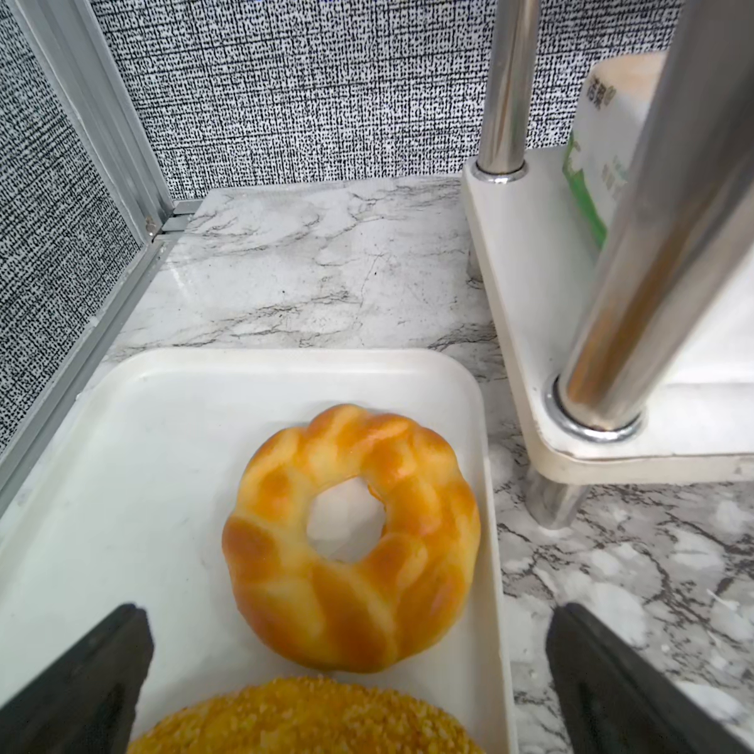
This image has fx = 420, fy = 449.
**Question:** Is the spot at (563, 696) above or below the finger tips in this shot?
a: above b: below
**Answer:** b: below

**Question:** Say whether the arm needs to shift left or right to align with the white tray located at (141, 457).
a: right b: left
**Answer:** b: left

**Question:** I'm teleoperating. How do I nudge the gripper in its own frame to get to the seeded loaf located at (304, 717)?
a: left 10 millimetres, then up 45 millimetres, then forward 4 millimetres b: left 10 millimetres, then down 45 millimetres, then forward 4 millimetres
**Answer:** b: left 10 millimetres, then down 45 millimetres, then forward 4 millimetres

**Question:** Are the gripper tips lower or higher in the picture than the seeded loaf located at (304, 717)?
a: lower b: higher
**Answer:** b: higher

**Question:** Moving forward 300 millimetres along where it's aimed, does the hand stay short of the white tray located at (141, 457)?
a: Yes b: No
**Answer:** b: No

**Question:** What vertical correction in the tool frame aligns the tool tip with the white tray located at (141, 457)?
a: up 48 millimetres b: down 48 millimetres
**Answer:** b: down 48 millimetres

